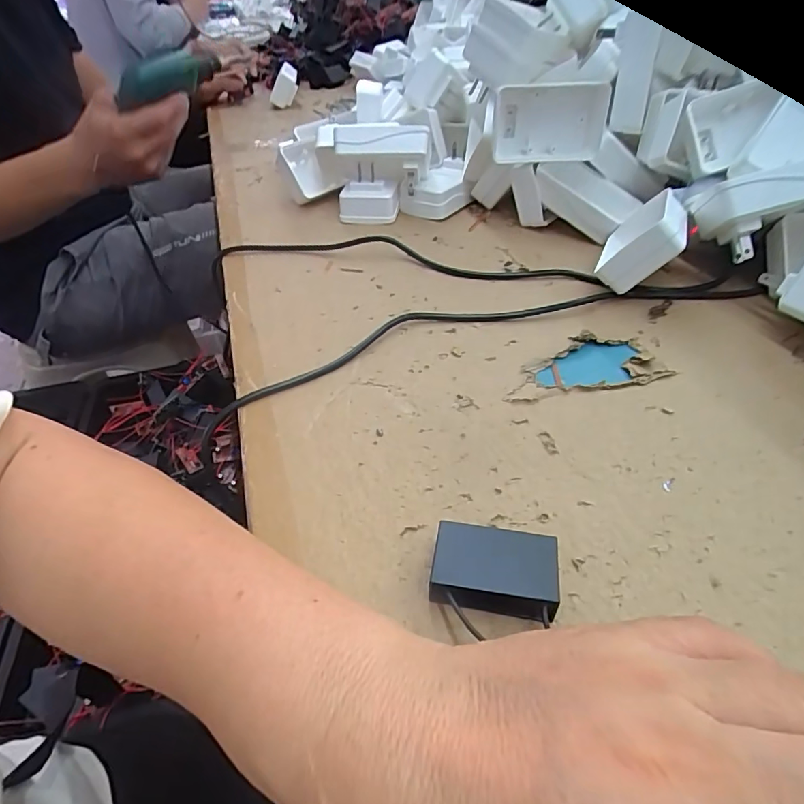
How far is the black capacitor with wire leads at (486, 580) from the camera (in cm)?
19.7
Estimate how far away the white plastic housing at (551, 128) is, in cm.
40.0
